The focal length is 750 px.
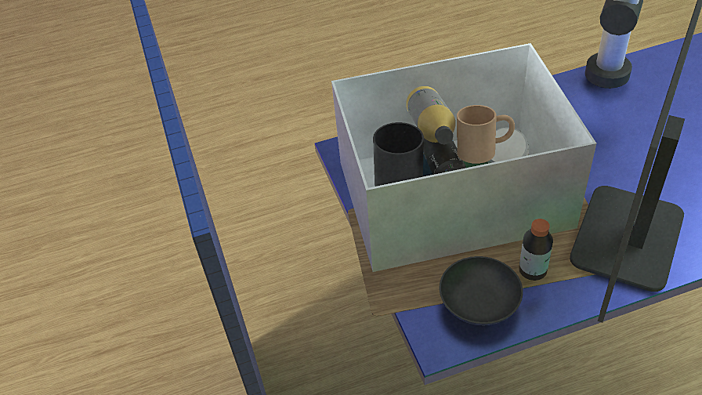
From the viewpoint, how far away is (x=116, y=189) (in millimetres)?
2576

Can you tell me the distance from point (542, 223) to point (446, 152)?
222 millimetres

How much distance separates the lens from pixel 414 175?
134.9 centimetres

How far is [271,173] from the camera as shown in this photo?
8.449ft

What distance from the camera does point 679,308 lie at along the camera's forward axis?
209.3 centimetres

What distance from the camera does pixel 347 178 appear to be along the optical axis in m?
1.510

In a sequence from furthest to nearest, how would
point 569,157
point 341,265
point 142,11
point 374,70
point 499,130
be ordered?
point 374,70
point 341,265
point 499,130
point 569,157
point 142,11

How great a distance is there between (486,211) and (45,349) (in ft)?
4.729

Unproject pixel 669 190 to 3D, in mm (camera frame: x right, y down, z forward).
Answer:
(628, -13, 1477)

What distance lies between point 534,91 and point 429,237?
1.264 ft

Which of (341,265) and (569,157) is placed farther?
(341,265)

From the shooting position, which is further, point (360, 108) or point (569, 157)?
point (360, 108)

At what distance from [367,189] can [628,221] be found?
0.424 meters

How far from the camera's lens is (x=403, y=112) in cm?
152.3

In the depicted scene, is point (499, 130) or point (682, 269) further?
point (499, 130)

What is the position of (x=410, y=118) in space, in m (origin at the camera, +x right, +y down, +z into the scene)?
(0.123, -0.162, 1.539)

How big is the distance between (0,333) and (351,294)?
3.400 ft

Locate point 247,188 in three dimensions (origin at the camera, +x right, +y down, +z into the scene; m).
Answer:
(-0.351, -0.030, 2.534)

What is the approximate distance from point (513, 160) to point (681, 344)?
1083 millimetres

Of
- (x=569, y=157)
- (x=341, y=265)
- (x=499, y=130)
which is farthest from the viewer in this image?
(x=341, y=265)

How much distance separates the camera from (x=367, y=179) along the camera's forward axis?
155.1cm

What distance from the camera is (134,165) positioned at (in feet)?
8.698

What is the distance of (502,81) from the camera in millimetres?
1520
